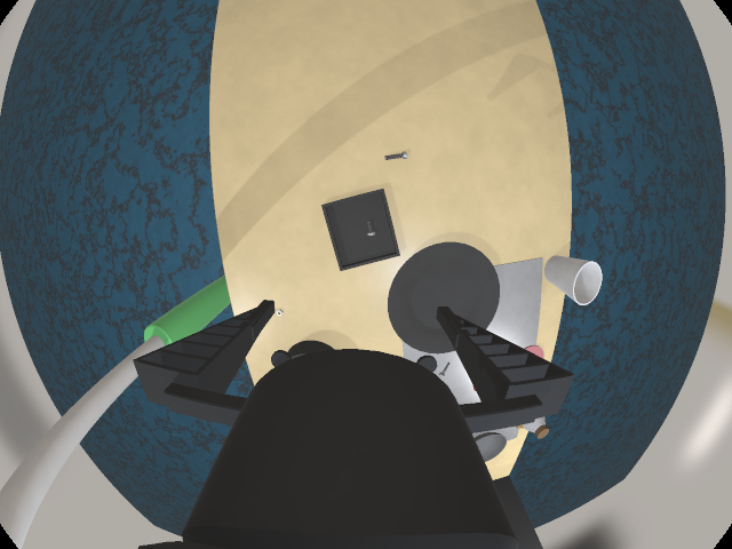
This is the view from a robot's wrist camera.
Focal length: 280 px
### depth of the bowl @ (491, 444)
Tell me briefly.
Roughly 589 mm.

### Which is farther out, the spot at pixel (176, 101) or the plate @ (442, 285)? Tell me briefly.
Looks like the spot at pixel (176, 101).

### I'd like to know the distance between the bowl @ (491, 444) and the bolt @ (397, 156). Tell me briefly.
Approximately 727 mm.

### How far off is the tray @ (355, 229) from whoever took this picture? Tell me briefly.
Roughly 440 mm from the viewpoint.

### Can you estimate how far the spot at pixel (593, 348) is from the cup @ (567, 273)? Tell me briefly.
~1774 mm

